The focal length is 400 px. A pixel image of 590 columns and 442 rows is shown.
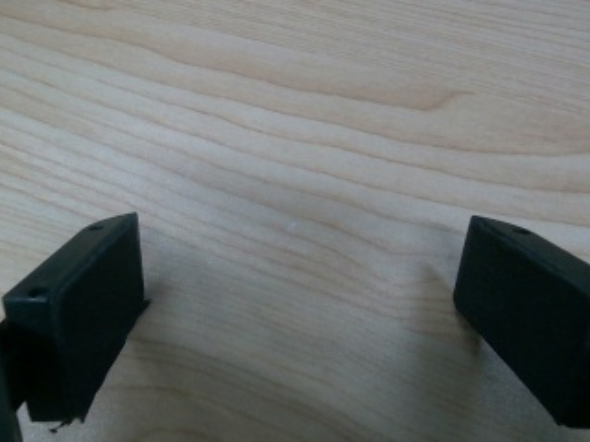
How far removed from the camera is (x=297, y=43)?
0.147m

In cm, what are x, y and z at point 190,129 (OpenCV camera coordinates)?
(-3.3, -2.9, 12.5)

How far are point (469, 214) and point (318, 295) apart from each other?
0.051 m

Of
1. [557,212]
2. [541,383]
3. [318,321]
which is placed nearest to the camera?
[541,383]

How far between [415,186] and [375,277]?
0.105ft

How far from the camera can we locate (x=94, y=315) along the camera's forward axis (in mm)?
67

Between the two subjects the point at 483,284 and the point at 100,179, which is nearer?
the point at 483,284

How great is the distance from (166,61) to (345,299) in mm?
102

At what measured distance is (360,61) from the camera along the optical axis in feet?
0.474

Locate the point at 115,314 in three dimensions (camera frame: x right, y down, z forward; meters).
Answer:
(-0.035, 0.018, 0.074)

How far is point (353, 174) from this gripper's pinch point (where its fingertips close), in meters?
0.029

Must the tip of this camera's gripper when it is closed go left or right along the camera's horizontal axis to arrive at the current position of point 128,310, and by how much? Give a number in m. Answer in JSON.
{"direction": "left", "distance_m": 0.034}

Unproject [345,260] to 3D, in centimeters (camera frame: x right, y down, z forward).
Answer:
(1.3, 1.1, 10.9)

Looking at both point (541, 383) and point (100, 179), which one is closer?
point (541, 383)

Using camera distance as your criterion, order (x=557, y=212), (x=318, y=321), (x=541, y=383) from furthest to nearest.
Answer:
(x=557, y=212) > (x=318, y=321) > (x=541, y=383)

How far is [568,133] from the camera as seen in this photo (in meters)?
0.135

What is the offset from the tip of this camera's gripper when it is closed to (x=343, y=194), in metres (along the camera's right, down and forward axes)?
(0.015, -0.014, 0.006)

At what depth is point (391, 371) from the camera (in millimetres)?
98

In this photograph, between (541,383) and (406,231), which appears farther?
(406,231)

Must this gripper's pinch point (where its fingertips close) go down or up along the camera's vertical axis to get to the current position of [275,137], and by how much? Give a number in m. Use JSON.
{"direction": "up", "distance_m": 0.033}

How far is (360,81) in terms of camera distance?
0.459ft

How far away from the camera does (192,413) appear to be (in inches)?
3.51

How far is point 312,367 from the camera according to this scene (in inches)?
3.78

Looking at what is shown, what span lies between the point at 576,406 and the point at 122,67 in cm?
15.0

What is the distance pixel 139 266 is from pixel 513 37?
0.155 m

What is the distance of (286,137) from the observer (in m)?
0.127

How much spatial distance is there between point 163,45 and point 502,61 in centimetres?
12.2
